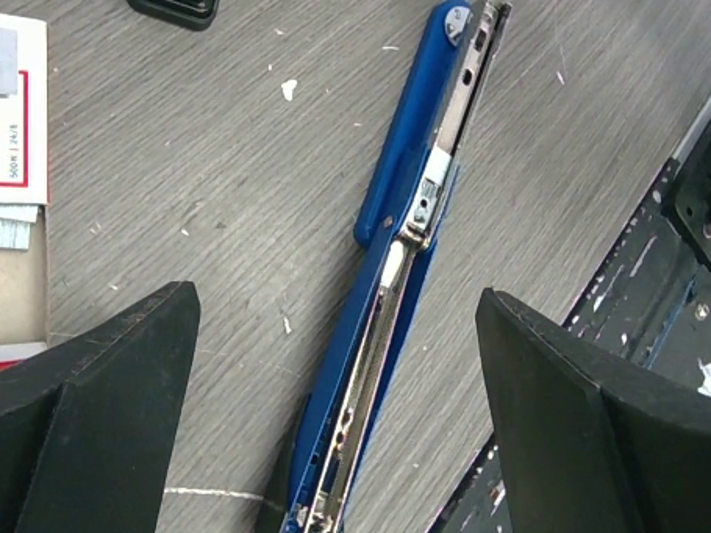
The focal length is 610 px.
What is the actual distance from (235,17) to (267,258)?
0.356 feet

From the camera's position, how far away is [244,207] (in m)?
0.258

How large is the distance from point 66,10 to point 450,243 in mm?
201

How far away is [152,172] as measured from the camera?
0.787 feet

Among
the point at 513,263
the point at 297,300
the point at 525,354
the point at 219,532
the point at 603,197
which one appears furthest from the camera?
the point at 603,197

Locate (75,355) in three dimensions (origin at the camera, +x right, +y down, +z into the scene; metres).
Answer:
(-0.044, 0.014, 0.096)

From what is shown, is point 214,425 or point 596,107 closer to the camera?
point 214,425

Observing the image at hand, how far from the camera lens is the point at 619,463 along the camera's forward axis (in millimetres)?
76

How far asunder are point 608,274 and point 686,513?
0.328m

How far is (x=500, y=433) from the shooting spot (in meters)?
0.130

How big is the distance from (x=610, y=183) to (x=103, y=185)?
296 mm

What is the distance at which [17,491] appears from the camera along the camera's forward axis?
2.68 inches

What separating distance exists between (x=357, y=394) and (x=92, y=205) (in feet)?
0.411

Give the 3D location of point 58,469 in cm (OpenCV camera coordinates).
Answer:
(-3.7, 2.6, 7.8)

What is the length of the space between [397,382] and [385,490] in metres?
0.047

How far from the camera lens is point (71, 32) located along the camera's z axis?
23.0cm

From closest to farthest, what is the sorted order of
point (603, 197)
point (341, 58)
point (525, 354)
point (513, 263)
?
1. point (525, 354)
2. point (341, 58)
3. point (513, 263)
4. point (603, 197)

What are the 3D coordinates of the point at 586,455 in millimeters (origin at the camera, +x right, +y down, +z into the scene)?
(32, 26, 85)

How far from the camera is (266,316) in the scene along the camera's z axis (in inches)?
10.14

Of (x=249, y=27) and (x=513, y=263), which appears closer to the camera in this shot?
(x=249, y=27)

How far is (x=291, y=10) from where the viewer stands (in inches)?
11.01

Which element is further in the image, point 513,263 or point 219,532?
point 513,263

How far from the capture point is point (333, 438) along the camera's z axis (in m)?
0.236
